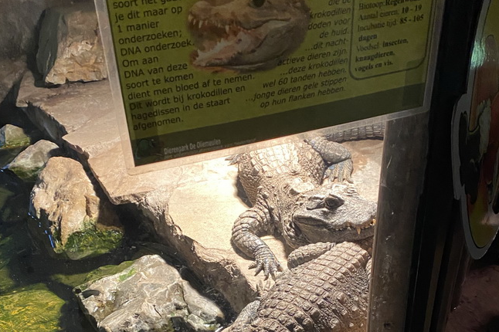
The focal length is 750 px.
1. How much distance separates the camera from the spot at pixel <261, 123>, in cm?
About 81.4 centimeters from the camera.
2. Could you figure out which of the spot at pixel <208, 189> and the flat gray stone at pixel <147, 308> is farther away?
My answer is the spot at pixel <208, 189>.
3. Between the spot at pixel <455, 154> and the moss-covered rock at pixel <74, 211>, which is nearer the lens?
Closer: the spot at pixel <455, 154>
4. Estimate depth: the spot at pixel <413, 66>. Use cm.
Depth: 86.0 centimeters.
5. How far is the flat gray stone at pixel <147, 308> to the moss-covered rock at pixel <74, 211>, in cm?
Around 24.5 centimeters.
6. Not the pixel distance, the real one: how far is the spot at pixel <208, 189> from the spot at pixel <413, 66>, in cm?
About 87.6 centimeters, straight-line.
